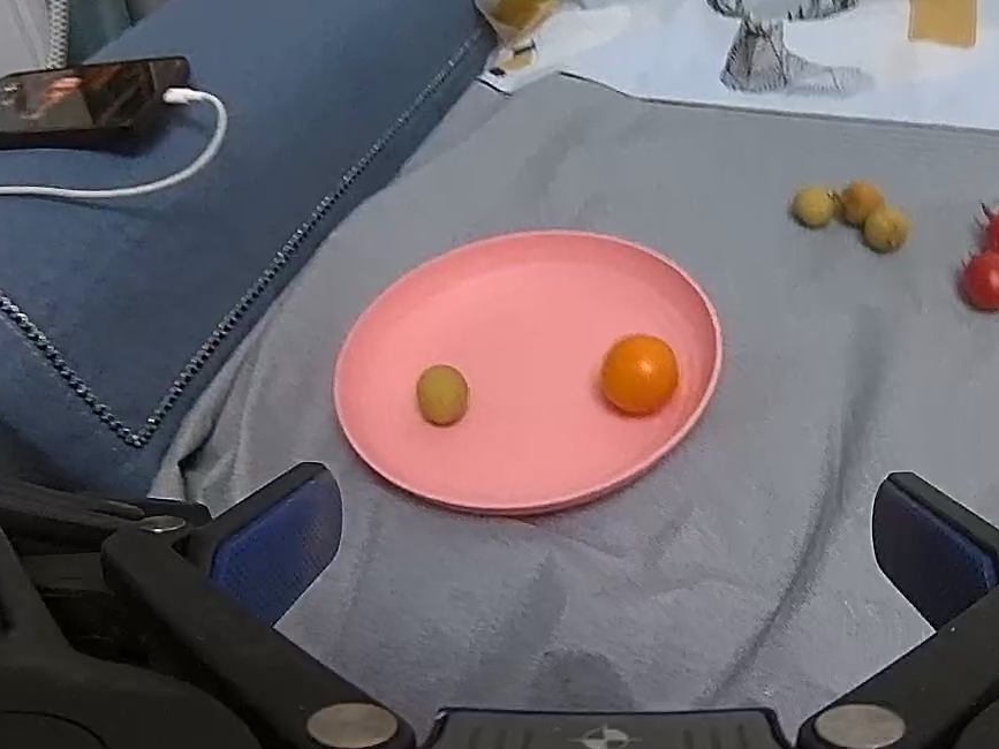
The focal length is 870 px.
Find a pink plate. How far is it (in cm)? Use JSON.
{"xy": [399, 471], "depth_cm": 40.0}
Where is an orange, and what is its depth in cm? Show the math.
Pixel: (641, 376)
Edge pixels: (598, 376), (681, 376)
Size in the image = 681 − 598 = 83 px
Physical size ≈ 4.0 cm
Distance from the camera = focal length × physical size / size in the image = 870 × 4.0 / 83 = 41.9 cm
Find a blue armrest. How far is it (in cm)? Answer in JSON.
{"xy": [180, 241], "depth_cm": 42.5}
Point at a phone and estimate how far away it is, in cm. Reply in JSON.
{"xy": [70, 103], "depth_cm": 42.1}
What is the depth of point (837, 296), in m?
0.484
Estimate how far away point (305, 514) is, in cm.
11.9
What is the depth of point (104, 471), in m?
0.363
